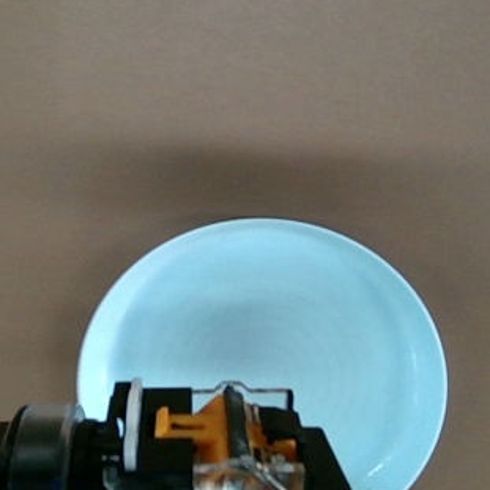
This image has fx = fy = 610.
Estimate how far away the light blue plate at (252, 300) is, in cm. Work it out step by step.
Actual size ≈ 17.3 cm
Opposite edges: (106, 294), (445, 388)
Size in pixels = √((445 − 106)² + (388 − 294)²) = 352 px
Depth = focal length × actual size ÷ size in pixels = 610 × 17.3 ÷ 352 = 30.0 cm
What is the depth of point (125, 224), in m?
0.307
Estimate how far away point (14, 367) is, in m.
0.330
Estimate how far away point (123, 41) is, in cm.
28.7
